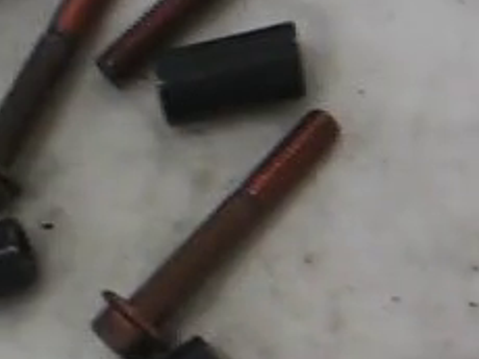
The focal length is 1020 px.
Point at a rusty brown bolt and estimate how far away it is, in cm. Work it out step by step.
Position in the image: (130, 326)
Endpoints: (106, 346), (330, 149)
Size in the image = √((330 - 106)² + (346 - 149)²) = 298 px
Actual size ≈ 7.2 cm
Depth = focal length · actual size / size in the image = 1020 · 7.2 / 298 = 24.6 cm
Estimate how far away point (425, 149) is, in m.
0.243
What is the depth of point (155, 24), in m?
0.251
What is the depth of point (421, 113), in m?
0.245
